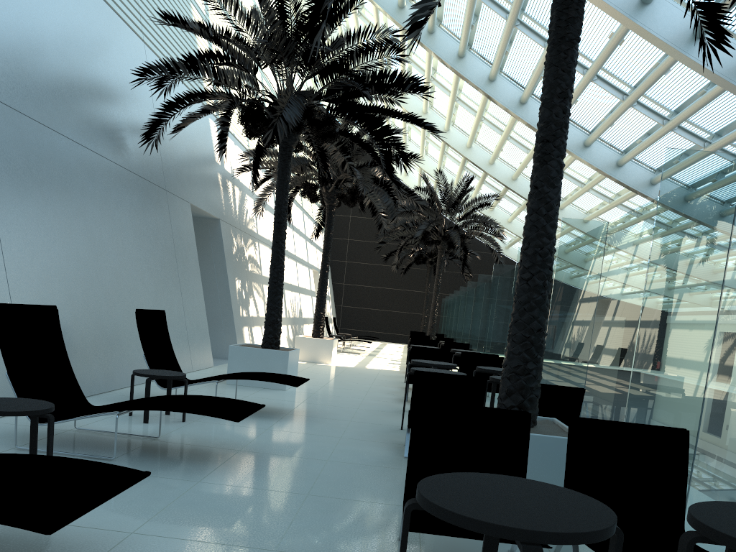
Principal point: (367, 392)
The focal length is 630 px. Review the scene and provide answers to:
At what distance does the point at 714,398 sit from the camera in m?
4.16

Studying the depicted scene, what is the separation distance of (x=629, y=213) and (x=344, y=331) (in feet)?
96.5

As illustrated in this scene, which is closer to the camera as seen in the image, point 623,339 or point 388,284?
point 623,339

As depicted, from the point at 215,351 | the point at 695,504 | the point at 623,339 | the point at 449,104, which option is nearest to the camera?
the point at 695,504

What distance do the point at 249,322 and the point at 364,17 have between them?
10141 mm

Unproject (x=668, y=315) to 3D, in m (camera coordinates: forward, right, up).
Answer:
(4.26, 2.04, 0.53)

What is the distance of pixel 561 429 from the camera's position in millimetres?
4996

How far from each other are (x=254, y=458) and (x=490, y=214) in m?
24.6

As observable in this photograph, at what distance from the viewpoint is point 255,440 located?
6272 millimetres

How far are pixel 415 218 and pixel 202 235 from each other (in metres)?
10.6

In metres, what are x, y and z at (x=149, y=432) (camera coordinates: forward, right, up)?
(6.17, -2.15, -0.39)

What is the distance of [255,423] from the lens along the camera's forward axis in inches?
283

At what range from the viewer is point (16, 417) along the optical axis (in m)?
5.00

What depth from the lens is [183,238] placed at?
39.0 feet

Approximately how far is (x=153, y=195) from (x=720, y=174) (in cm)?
902

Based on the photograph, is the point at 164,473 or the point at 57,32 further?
the point at 57,32

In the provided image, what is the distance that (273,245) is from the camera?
10.6 metres

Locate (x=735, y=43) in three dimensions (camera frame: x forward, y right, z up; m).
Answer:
(9.59, 5.63, 5.34)

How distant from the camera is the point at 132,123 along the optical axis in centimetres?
1009

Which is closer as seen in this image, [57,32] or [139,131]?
[57,32]

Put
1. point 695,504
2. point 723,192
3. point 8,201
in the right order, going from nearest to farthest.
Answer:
point 695,504
point 723,192
point 8,201

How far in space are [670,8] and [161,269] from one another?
9.04 meters

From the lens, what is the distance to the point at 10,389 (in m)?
6.33
